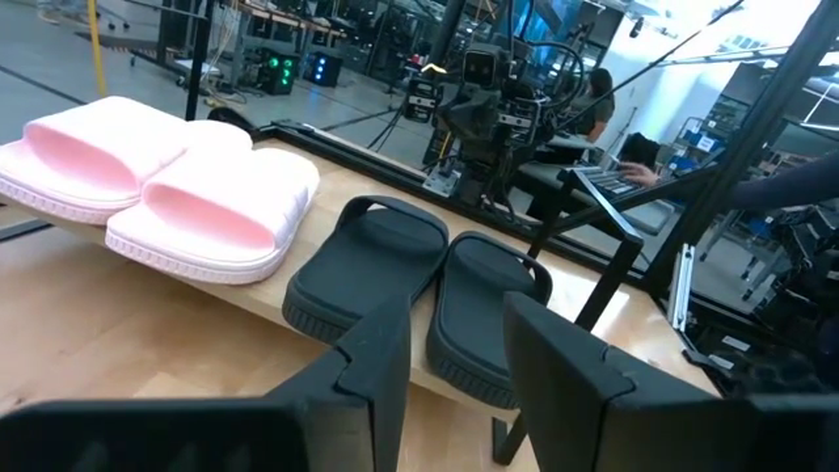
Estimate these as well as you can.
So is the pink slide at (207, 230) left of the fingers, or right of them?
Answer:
left
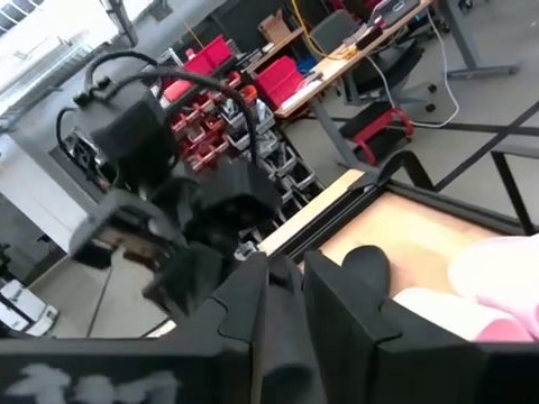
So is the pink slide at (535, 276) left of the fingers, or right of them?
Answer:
right
